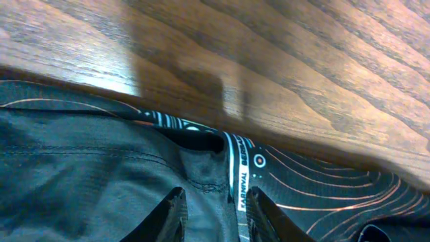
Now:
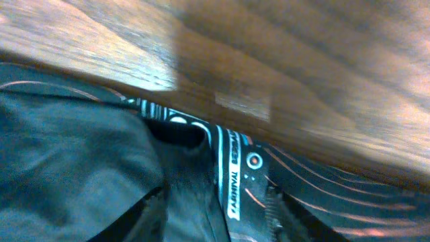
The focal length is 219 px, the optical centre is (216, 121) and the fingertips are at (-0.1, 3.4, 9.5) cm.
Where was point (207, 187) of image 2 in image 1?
[226, 185]
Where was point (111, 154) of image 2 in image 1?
[126, 163]
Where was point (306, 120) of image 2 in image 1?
[293, 121]
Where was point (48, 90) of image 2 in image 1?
[56, 106]
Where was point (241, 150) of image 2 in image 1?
[248, 153]
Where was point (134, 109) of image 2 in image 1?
[150, 121]
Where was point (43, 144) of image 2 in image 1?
[55, 159]
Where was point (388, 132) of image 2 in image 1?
[355, 127]
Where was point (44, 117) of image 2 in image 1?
[53, 133]
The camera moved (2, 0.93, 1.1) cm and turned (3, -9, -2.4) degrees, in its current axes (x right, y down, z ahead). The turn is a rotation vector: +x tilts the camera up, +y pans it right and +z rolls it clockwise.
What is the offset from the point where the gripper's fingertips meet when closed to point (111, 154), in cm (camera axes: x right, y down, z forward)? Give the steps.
Match in image 1: (126, 163)
Lens distortion: small
With the camera's turn undone = (126, 163) rotated by (-3, 9, 2.4) degrees = (162, 170)
Disparity in x = 162 − 111 = 51 px
Pixels from centre = 162 − 216 = -54 px
Depth = (focal length × move right − pixels from centre × move ahead) / disparity = (219 × 2 − (-54) × 1.1) / 51 = (438 − (-59.4)) / 51 = 497.4 / 51 = 9.8 cm
Right of the camera = (x − centre x) × depth / focal length = (111 − 216) × 9.8 / 219 = -4.7 cm
Down from the camera = (y − centre y) × depth / focal length = (154 − 121) × 9.8 / 219 = 1.5 cm
Offset = (right, down, depth) − fingertips = (-4.7, 1.5, 9.8) − (-0.1, 3.4, 9.5) = (-4.6, -1.9, 0.3) cm
Would closing now pinch that exact spot? maybe
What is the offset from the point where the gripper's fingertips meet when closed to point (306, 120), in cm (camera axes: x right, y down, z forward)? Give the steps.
Match in image 1: (293, 121)
Lens distortion: small
With the camera's turn undone = (293, 121) rotated by (-3, 9, 2.4) degrees = (334, 137)
Disparity in x = 334 − 306 = 28 px
Pixels from centre = 334 − 216 = 118 px
Depth = (focal length × move right − pixels from centre × move ahead) / disparity = (219 × 2 − 118 × 1.1) / 28 = (438 − 129.8) / 28 = 308.2 / 28 = 11.0 cm
Right of the camera = (x − centre x) × depth / focal length = (306 − 216) × 11.0 / 219 = 4.5 cm
Down from the camera = (y − centre y) × depth / focal length = (120 − 121) × 11.0 / 219 = -0.1 cm
Offset = (right, down, depth) − fingertips = (4.5, -0.1, 11.0) − (-0.1, 3.4, 9.5) = (4.6, -3.5, 1.5) cm
Would closing now pinch that exact spot? no
